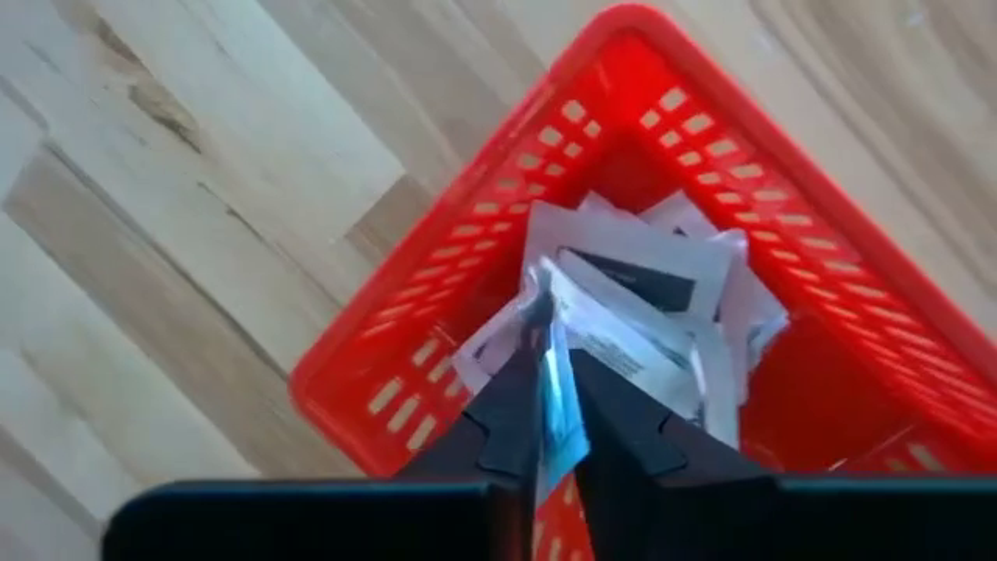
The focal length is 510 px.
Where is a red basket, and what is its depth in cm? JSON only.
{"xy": [634, 127], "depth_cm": 13.7}
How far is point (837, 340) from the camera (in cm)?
14.3
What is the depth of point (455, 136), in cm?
15.5
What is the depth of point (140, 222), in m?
0.185
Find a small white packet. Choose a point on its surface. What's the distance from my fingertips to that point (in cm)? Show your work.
Where the fingertips would meet: pixel (556, 367), depth: about 10.9 cm
Small white packet: pixel (670, 267), depth: about 12.9 cm
Ahead = object depth - fingertip depth = 12.9 - 10.9 = 2.0 cm
Right of the fingertips: about 3.1 cm
Down from the fingertips: about -2.2 cm
Total distance = sqrt(ahead^2 + right^2 + down^2) = sqrt(2.0^2 + 3.1^2 + (-2.2)^2) = 4.3 cm
